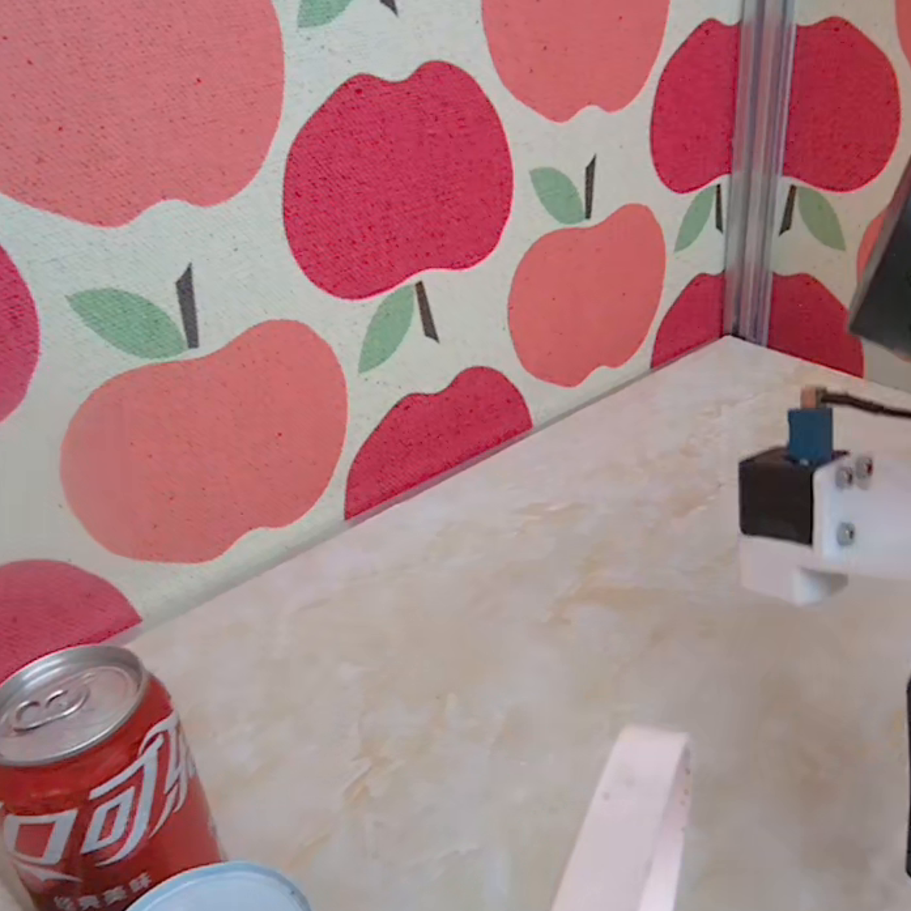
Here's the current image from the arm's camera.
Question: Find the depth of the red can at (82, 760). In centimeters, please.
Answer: Around 28.3 cm

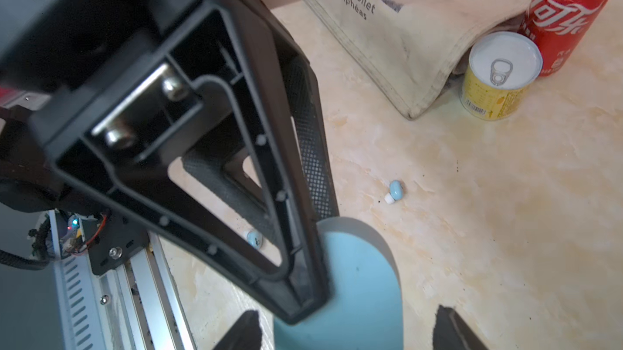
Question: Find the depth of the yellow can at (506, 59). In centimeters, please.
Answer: Around 32.4 cm

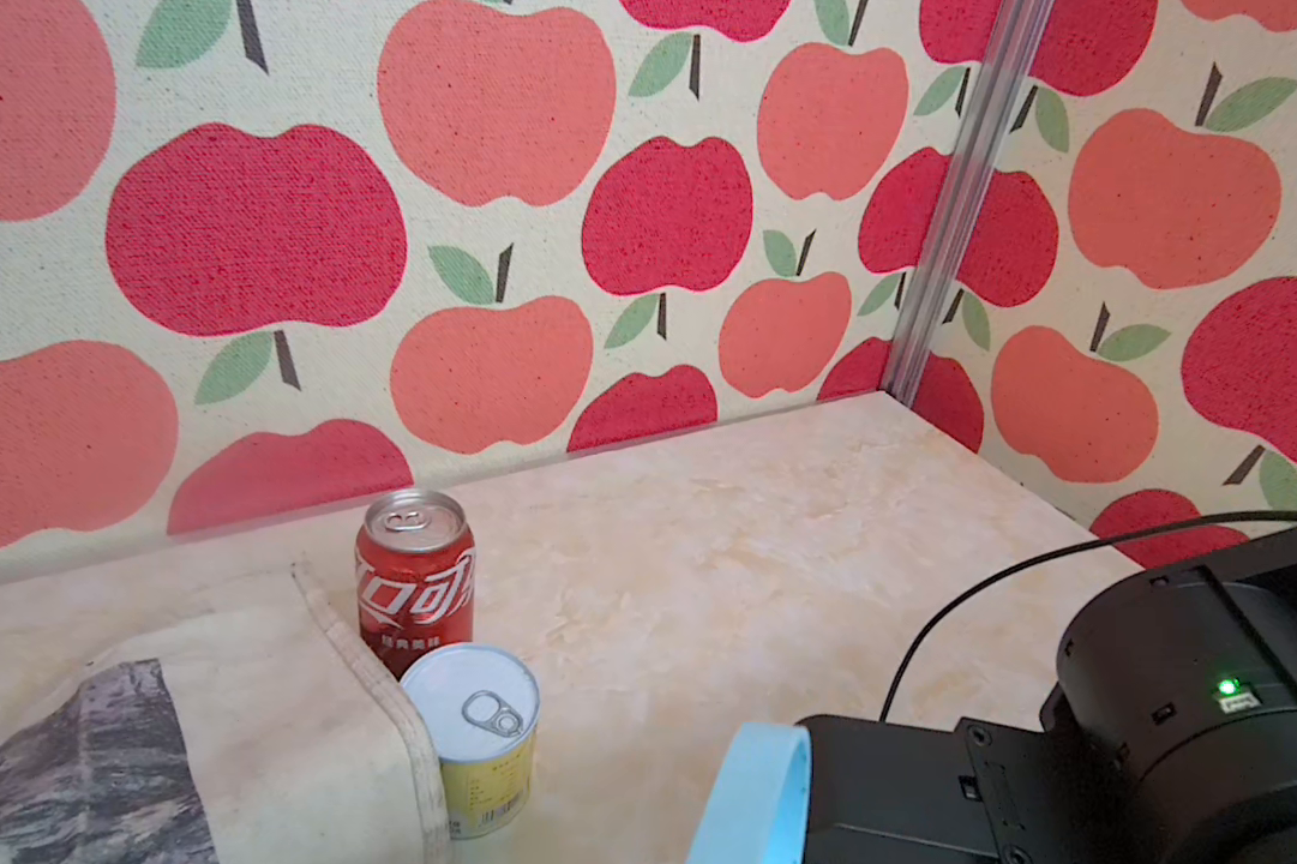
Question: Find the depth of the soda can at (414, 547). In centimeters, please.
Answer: Around 42.7 cm

